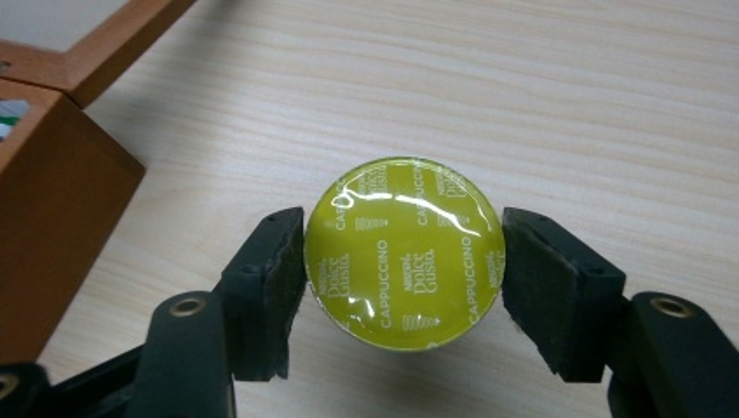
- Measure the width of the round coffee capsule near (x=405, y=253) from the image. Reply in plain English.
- Best guess: 4.6 cm.
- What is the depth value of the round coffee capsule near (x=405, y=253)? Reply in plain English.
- About 8.6 cm from the camera.
